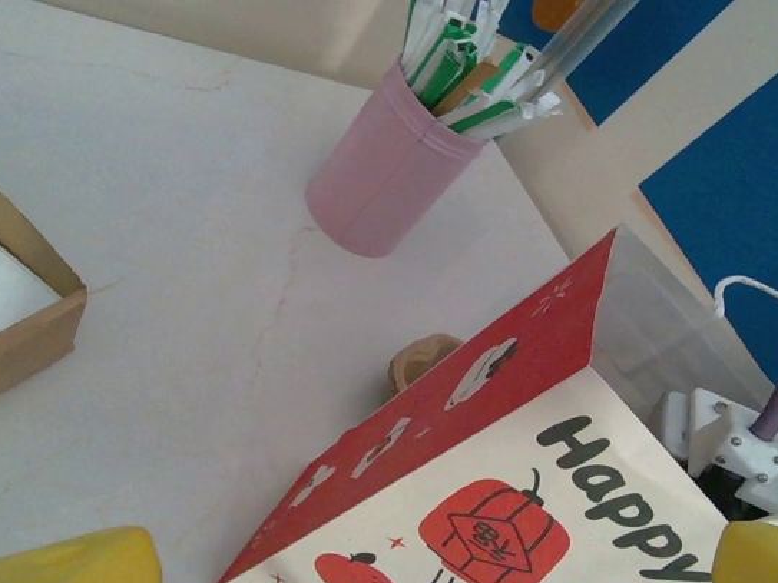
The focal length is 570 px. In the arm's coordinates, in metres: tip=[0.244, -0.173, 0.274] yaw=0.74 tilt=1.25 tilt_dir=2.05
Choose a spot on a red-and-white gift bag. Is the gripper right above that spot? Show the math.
Red-and-white gift bag: pixel (500, 533)
Spot straight below the gripper: below the image
Offset right in the image ≈ 0.078 m
Offset up in the image ≈ 0.044 m
Image right, in the arm's axes = (cos(yaw), sin(yaw)) = (cos(0.74), sin(0.74)) = (0.738, 0.674)
Image up, in the arm's axes = (-sin(yaw), cos(yaw)) = (-0.674, 0.738)
Move = offset right × image right + offset up × image up = 0.078 × (0.738, 0.674) + 0.044 × (-0.674, 0.738) = (0.028, 0.085) m
Goal = tip + move = (0.244, -0.173) + (0.028, 0.085) = (0.272, -0.088) m
Distance to move = √(0.028² + 0.085²) = 0.089 m
Lined up (within 0.02 m)? 0.089 ≥ 0.02, so no
